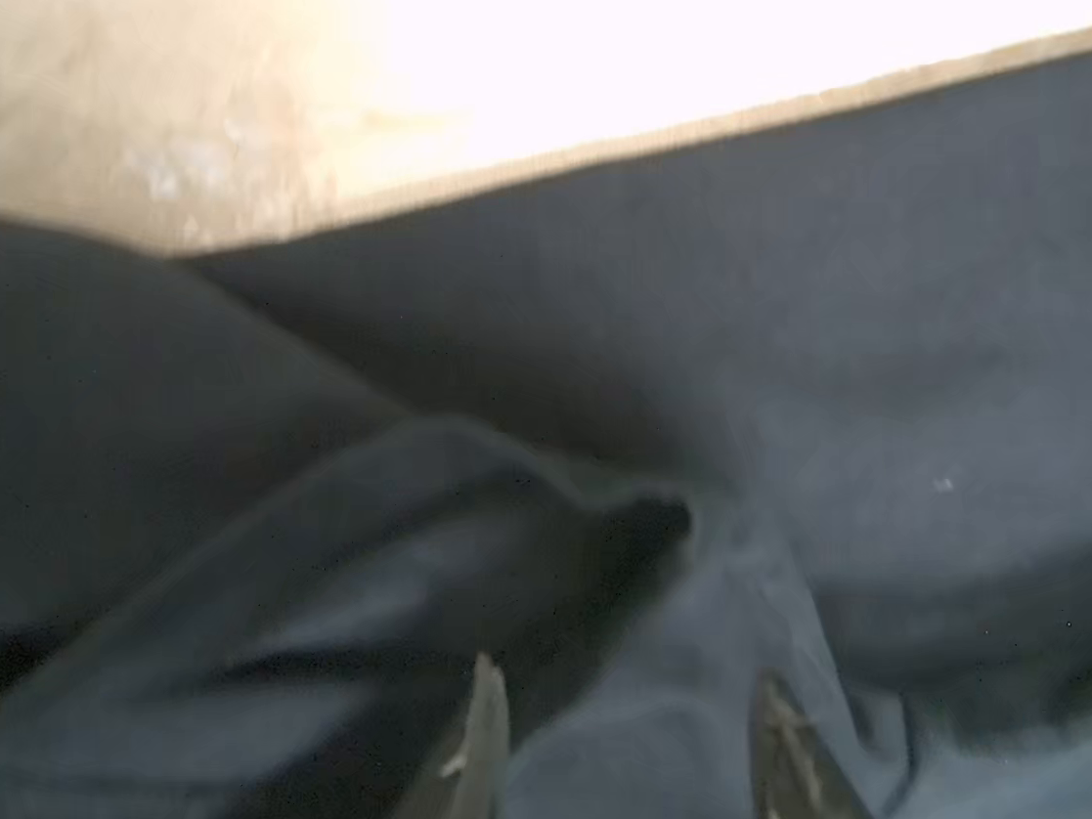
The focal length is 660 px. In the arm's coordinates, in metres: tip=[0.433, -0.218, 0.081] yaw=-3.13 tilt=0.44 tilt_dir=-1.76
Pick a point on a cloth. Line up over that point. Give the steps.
Cloth: at (1057, 405)
Spot straight below the gripper: (601, 546)
Error right in the picture: about 0.116 m
Error up in the picture: about 0.030 m
Picture right, in the arm's axes = (cos(yaw), sin(yaw)) = (cos(-3.13), sin(-3.13)) = (-1.000, -0.012)
Picture up, in the arm's axes = (-sin(yaw), cos(yaw)) = (0.012, -1.000)
Move = error right * picture right + error up * picture up = 0.116 * (-1.000, -0.012) + 0.030 * (0.012, -1.000) = (-0.116, -0.031) m
Goal = tip + move = (0.433, -0.218) + (-0.116, -0.031) = (0.317, -0.249) m
Length of the move = sqrt((-0.116)^2 + (-0.031)^2) = 0.120 m
Lined up before the move (within 0.02 m)? 0.120 >= 0.02, so no
